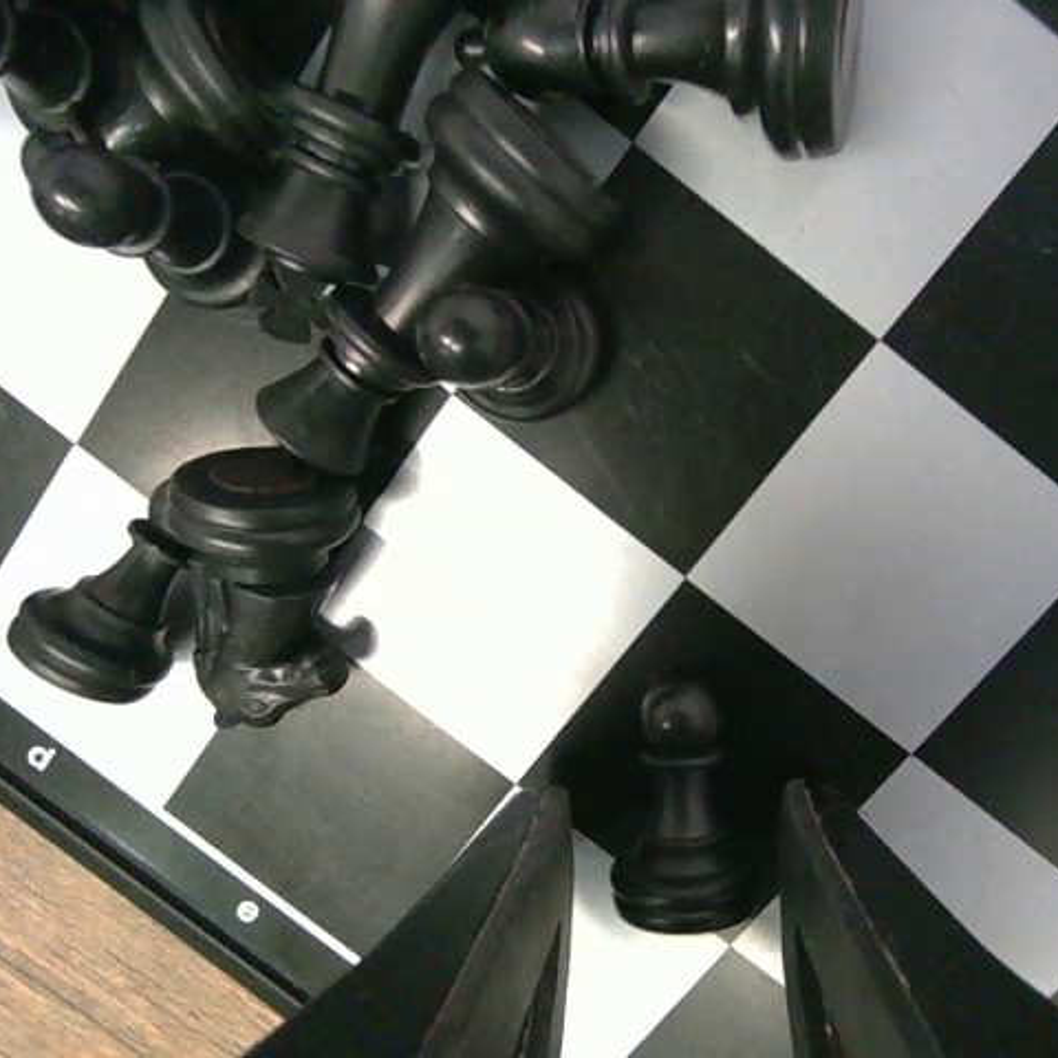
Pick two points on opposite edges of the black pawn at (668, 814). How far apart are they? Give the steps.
Physical span ≈ 2.4 cm
Endpoints: (643, 707), (695, 930)
Span in the image = √((695 - 643)² + (930 - 707)²) = 229 px
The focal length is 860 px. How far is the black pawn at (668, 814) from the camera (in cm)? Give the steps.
Depth = focal length × physical span / span in the image = 860 × 2.4 / 229 = 9.0 cm
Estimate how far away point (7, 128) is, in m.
0.09
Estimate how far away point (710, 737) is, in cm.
9.2
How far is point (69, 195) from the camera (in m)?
0.07
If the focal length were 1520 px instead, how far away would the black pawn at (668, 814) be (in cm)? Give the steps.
Depth = focal length × physical span / span in the image = 1520 × 2.4 / 229 = 15.9 cm
